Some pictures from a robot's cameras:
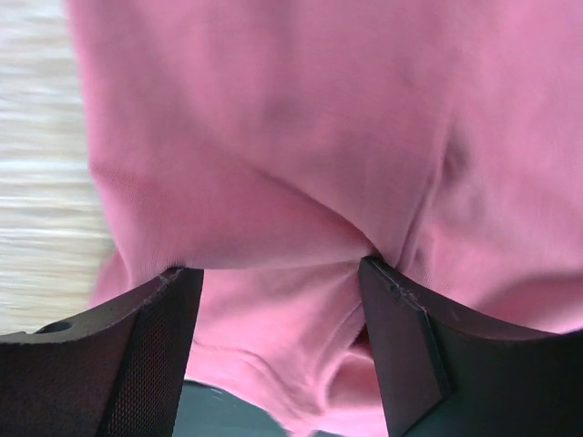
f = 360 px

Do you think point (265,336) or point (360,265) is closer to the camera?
point (360,265)

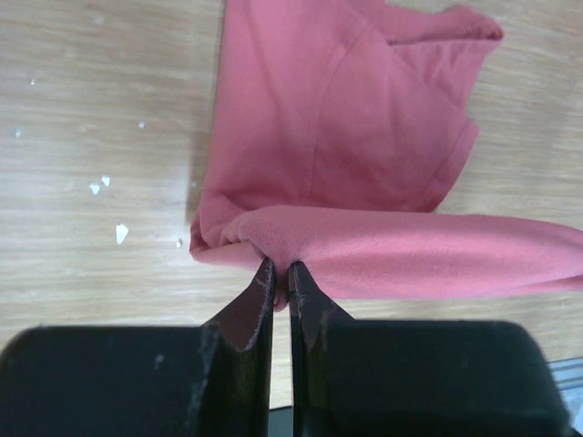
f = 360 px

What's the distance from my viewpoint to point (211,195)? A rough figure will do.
29 cm

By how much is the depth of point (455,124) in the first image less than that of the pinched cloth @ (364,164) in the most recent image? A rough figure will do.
21 cm

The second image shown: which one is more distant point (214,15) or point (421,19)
point (421,19)

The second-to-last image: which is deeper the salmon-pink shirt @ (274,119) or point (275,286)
point (275,286)

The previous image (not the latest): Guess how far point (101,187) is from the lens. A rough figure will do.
15 cm

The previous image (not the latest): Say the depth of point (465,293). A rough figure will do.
15 cm

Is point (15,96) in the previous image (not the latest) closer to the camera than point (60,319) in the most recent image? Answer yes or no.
yes

